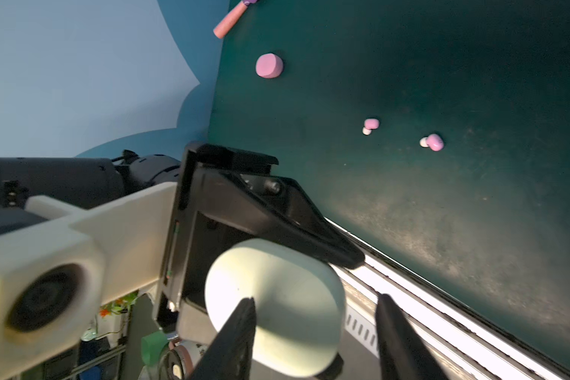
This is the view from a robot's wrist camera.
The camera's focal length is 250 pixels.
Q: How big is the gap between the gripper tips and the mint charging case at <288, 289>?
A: 0.009 meters
